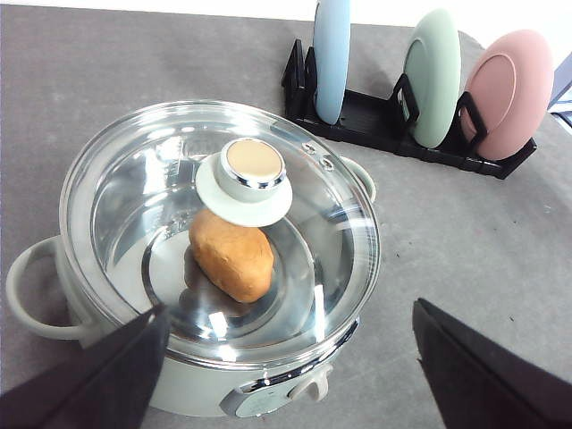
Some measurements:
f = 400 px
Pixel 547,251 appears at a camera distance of 64 cm.
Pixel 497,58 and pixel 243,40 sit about 42 cm from each other.
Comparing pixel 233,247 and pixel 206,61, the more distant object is pixel 206,61.
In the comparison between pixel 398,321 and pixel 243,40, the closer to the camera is pixel 398,321.
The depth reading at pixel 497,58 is 63 cm.
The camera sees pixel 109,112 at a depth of 52 cm.
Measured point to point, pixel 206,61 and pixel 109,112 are 20 cm apart.
